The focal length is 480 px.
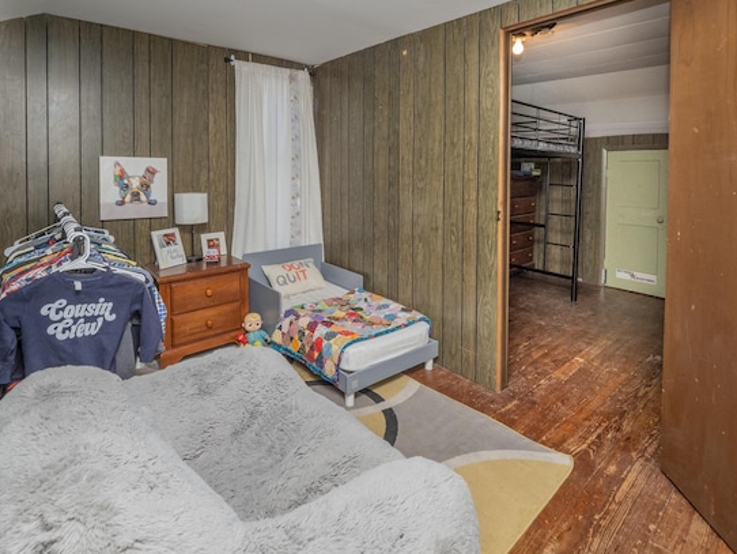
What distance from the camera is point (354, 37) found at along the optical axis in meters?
3.57

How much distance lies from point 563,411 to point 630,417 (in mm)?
363

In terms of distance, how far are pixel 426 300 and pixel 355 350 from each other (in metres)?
0.93

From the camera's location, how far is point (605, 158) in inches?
230

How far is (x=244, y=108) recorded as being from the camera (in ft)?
13.1

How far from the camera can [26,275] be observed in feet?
6.55

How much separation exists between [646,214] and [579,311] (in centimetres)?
155

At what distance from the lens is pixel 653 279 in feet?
18.0

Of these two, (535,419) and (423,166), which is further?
(423,166)

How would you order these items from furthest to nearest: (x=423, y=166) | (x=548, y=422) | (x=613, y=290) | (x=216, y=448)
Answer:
(x=613, y=290) → (x=423, y=166) → (x=548, y=422) → (x=216, y=448)

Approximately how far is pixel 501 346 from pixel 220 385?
204 cm

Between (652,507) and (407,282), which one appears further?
(407,282)

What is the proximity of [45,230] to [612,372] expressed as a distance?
12.8 feet

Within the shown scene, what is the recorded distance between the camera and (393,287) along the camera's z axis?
3.91 meters

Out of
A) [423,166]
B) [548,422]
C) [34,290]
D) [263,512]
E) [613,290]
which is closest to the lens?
[263,512]

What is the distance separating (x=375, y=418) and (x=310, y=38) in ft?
8.95

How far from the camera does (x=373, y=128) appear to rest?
3889 mm

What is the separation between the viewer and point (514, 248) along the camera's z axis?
6.34 metres

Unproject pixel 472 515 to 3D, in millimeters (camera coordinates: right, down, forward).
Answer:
(214, 491, 979)

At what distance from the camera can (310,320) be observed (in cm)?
327

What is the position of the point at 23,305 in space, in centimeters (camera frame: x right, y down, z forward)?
(-139, 12, 193)

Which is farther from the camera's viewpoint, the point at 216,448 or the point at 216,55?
the point at 216,55

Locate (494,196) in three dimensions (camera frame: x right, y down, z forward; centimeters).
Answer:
(78, -50, 304)
